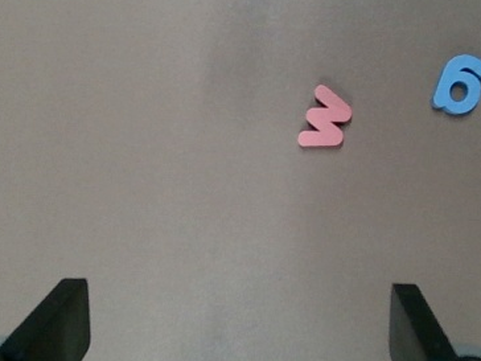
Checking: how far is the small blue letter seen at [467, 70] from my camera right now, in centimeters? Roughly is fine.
about 29 cm
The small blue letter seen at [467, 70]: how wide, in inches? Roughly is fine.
about 1 in
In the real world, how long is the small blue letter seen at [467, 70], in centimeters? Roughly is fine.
about 3 cm
